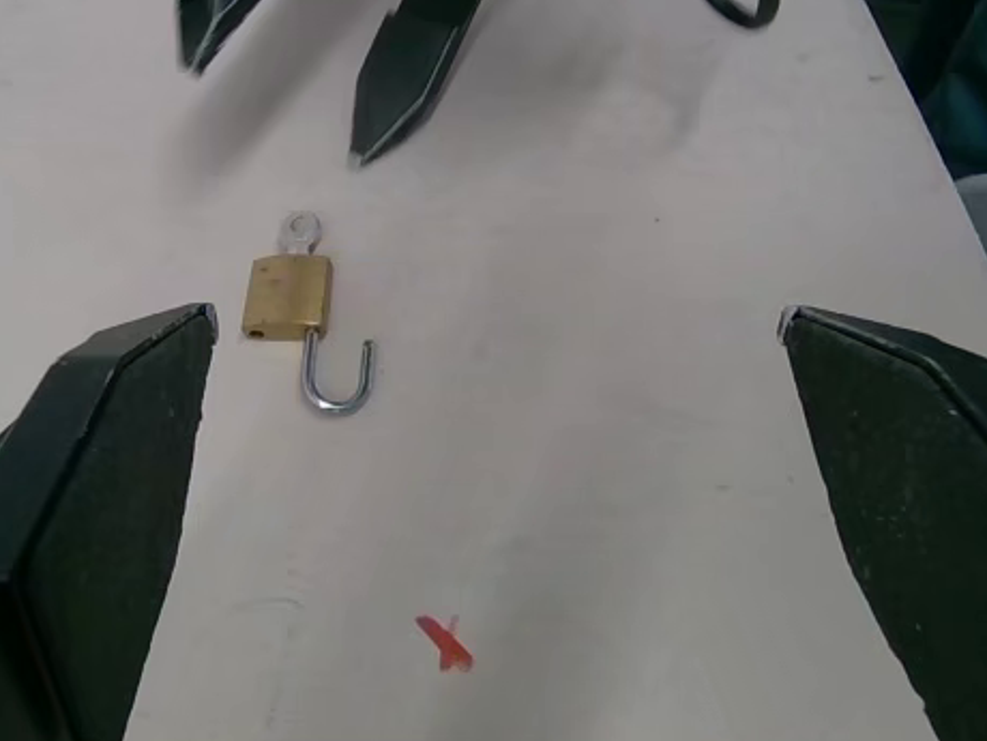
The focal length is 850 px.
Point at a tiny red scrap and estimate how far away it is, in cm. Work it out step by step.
Location: (443, 641)
Edges: (434, 618), (462, 670)
Apparent span = √((462 − 434)² + (670 − 618)²) = 59 px
Real span ≈ 1.3 cm
Distance = focal length × real span ÷ apparent span = 850 × 1.3 ÷ 59 = 18.7 cm
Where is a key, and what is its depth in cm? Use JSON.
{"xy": [301, 228], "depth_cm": 24.6}
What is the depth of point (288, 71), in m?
0.279
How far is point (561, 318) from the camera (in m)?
0.229
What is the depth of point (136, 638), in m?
0.076
